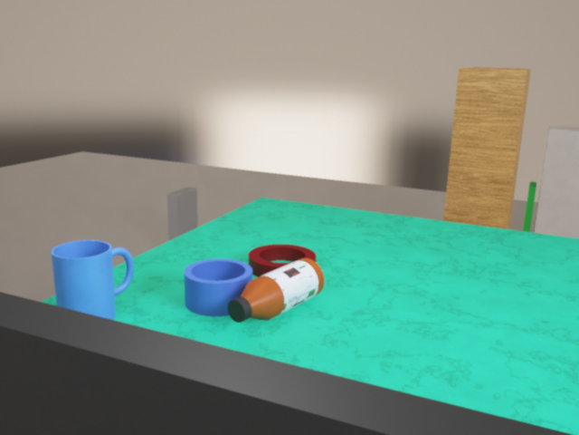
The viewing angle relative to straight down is 74 degrees.
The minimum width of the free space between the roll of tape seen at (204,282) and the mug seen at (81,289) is 0.070 m.
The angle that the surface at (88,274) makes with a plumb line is 0 degrees.
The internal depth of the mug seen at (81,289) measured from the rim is 0.094 m.
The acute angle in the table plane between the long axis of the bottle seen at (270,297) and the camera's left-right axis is 52 degrees.
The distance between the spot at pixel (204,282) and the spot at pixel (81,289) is 0.154 m.
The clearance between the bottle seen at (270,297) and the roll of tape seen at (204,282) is 0.006 m.
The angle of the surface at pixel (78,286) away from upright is 0 degrees.
